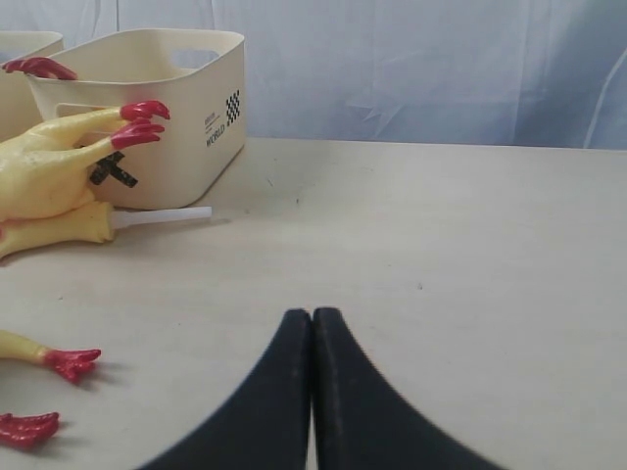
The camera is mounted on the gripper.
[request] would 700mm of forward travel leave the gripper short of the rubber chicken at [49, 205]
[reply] Nope
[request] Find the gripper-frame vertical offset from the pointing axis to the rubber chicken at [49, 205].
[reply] Down by 73mm
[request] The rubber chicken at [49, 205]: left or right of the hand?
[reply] Left
